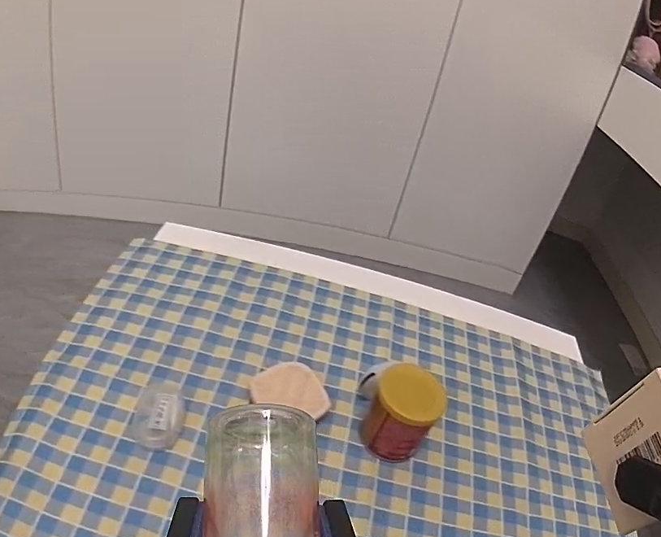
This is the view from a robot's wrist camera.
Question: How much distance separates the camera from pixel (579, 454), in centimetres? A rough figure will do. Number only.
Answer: 44

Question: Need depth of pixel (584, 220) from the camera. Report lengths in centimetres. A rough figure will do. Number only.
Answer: 195

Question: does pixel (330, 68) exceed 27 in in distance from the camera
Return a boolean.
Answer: true

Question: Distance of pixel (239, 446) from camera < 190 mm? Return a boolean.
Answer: true

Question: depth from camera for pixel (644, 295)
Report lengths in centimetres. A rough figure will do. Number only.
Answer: 158

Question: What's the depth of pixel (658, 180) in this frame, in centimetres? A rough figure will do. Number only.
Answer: 90

